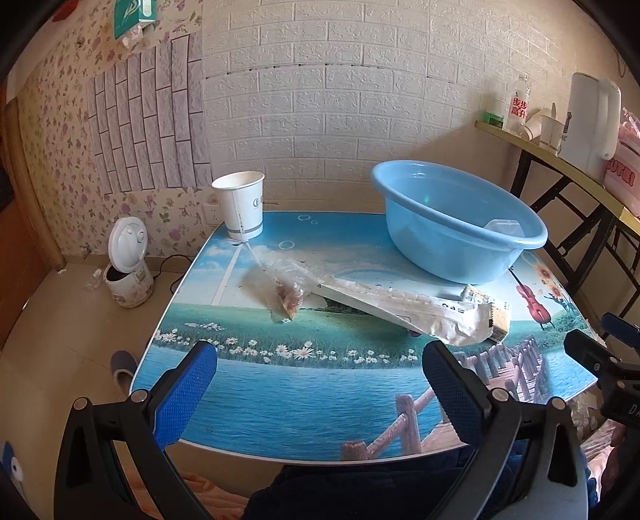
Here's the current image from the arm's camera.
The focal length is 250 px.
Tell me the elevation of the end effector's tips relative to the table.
To bring its tips level with the table, the hand must descend 7.2 centimetres.
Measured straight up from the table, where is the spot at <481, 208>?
Relative to the table, the height of the spot at <481, 208> is 4.8 centimetres.
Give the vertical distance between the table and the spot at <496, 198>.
The spot at <496, 198> is 7.5 centimetres above the table.
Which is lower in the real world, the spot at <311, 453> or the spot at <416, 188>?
Of the spot at <311, 453> and the spot at <416, 188>, the spot at <311, 453> is lower.
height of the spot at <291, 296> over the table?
Relative to the table, the height of the spot at <291, 296> is 1.9 centimetres.
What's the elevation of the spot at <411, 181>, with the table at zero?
Measured up from the table, the spot at <411, 181> is at 6.5 centimetres.
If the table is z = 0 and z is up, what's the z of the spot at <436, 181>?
Relative to the table, the height of the spot at <436, 181> is 6.7 centimetres.
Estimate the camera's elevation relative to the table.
The lens's height over the table is 18.2 centimetres.
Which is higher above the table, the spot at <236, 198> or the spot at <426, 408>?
Of the spot at <236, 198> and the spot at <426, 408>, the spot at <236, 198> is higher.
